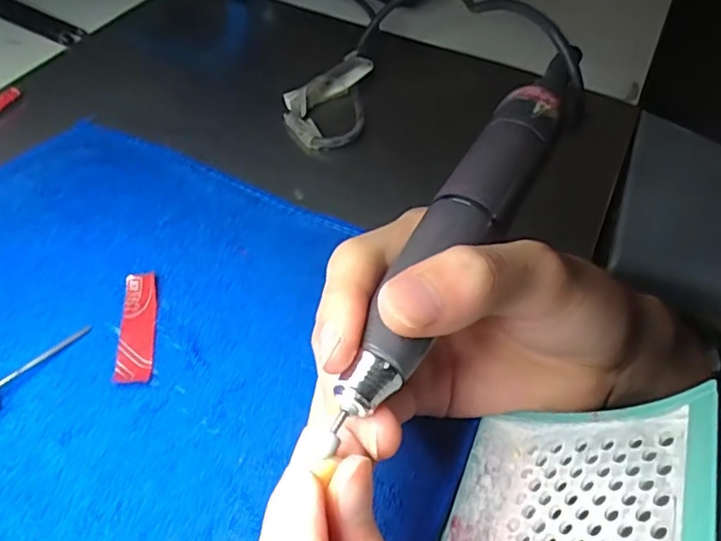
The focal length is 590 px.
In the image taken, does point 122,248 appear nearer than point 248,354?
No

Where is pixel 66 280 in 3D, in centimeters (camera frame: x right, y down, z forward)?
(-13.4, 0.4, 26.8)

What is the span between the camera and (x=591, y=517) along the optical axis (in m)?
0.187

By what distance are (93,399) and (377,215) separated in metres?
0.161

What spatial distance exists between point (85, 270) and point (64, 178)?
0.066 metres

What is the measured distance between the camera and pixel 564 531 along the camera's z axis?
19.1cm

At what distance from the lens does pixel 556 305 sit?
18.5 cm

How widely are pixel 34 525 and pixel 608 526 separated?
19.0 centimetres

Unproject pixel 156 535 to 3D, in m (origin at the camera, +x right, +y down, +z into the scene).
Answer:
(-0.071, 0.091, 0.203)

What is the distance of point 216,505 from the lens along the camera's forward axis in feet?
0.693

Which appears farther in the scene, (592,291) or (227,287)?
(227,287)

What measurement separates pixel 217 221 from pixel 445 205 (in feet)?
0.474

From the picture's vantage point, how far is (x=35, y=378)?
0.772 feet

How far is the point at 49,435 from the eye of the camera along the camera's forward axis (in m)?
0.222

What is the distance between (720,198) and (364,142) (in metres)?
0.210

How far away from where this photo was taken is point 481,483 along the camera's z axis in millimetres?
216

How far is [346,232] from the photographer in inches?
11.74

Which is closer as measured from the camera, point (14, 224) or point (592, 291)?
point (592, 291)

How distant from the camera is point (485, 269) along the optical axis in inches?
6.36

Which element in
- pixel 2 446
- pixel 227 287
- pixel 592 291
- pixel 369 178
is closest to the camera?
pixel 592 291

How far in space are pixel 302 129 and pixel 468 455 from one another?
0.207 meters

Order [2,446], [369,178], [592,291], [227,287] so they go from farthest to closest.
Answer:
[369,178]
[227,287]
[2,446]
[592,291]

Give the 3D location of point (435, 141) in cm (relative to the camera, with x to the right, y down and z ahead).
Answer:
(4.6, -7.9, 36.0)
